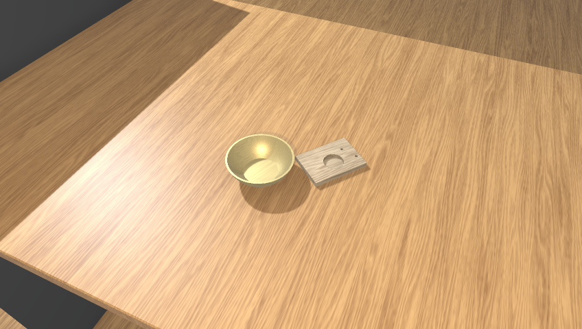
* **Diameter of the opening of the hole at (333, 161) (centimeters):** 3.4 cm
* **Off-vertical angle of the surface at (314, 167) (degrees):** 90°
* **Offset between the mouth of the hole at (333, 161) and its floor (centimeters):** 0.6 cm
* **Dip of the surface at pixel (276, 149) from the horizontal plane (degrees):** 55°
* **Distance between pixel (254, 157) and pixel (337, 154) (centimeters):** 13.8 cm
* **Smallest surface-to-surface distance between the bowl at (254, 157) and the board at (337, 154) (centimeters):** 2.0 cm
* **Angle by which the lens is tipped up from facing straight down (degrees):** 43°
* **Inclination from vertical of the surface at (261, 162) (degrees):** 90°
